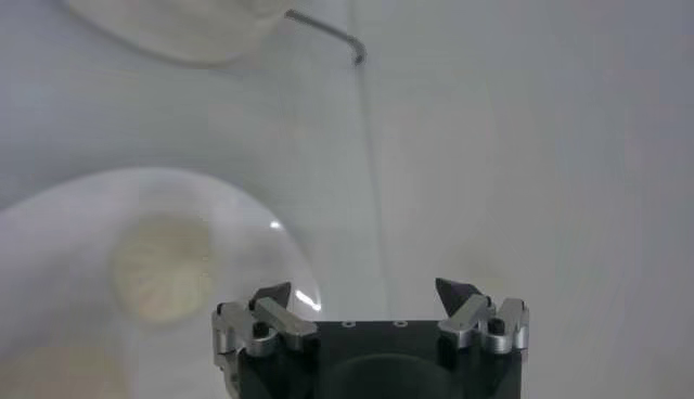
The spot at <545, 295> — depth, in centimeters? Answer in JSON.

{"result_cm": 40.5}

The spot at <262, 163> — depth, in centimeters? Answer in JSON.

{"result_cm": 41.1}

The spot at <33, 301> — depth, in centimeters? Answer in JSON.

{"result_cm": 23.6}

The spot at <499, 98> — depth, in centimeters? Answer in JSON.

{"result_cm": 45.1}

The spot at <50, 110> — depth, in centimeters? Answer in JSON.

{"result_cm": 27.1}

